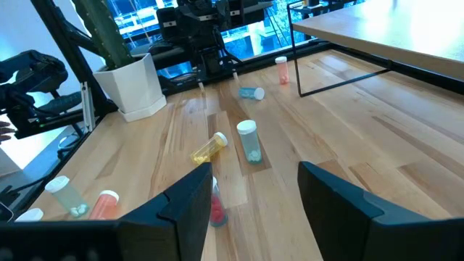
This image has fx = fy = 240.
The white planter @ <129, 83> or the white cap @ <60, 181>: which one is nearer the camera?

white cap

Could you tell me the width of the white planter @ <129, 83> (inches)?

4.9

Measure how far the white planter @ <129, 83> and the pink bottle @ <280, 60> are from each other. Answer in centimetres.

36.8

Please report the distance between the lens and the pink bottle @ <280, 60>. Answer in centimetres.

57.5

